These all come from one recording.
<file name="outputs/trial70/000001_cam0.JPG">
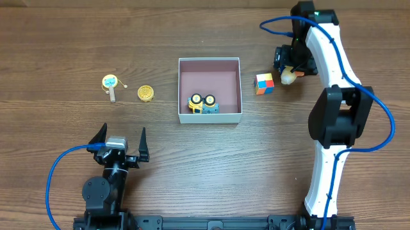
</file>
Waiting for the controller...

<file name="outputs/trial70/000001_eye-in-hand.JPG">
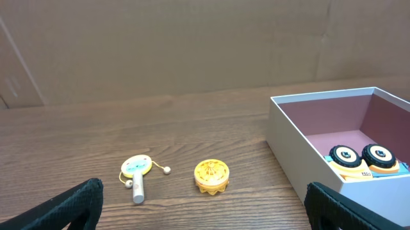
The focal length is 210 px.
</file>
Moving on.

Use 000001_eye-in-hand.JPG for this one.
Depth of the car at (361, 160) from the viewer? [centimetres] Around 24.7 centimetres
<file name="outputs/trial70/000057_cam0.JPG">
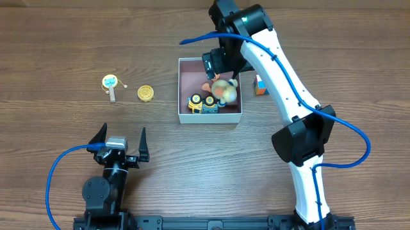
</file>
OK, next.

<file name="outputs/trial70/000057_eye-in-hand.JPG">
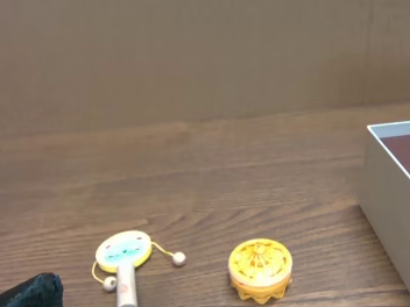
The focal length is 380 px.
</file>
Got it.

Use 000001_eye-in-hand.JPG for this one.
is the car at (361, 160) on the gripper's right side Yes
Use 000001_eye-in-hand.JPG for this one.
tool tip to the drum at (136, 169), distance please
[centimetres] Around 27.1 centimetres
